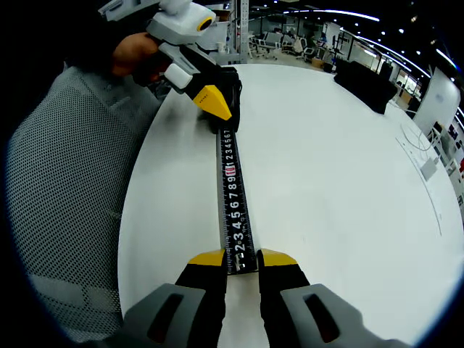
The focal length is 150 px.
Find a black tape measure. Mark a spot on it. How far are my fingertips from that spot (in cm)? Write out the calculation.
Where the fingertips would meet: pixel (242, 248), depth ≈ 12.5 cm
Black tape measure: pixel (235, 228), depth ≈ 12.5 cm
Forward = object depth − fingertip depth = 12.5 − 12.5 = 0.0 cm
Right of the fingertips ≈ -0.6 cm
Down from the fingertips ≈ -1.9 cm
Total distance = √(forward² + right² + down²) = √(0.0² + (-0.6)² + (-1.9)²) = 2.0 cm
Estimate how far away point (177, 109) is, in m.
0.270
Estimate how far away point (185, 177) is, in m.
0.175
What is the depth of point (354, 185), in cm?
16.3
